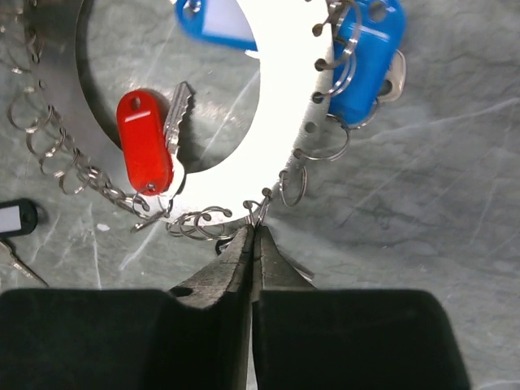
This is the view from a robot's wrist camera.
Given that the silver key at (17, 263) won't move, must the red-tagged key at (145, 152) go left or right to reach it? -> left
To bring the silver key at (17, 263) over to the red-tagged key at (145, 152), does the robot need to move it down or up in the image? -> up
camera-relative depth of the red-tagged key at (145, 152) versus the silver key at (17, 263): closer or farther? -> closer
